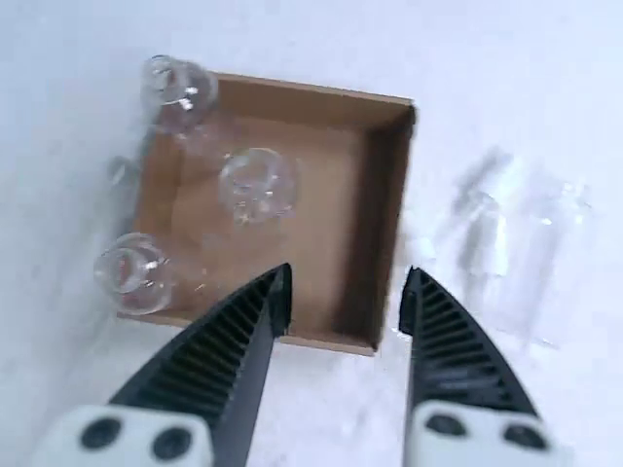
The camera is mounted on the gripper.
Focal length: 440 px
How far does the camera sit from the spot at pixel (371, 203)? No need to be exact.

311 mm

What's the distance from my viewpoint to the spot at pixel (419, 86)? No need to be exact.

332 mm

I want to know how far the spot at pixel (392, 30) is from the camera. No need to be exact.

340 mm

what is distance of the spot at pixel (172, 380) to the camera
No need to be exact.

91 mm

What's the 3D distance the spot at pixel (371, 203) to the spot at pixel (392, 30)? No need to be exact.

140 mm

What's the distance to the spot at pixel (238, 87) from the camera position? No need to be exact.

296 mm

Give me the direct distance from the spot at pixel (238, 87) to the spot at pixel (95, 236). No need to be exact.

146 mm

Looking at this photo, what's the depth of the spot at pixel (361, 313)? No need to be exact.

299 mm

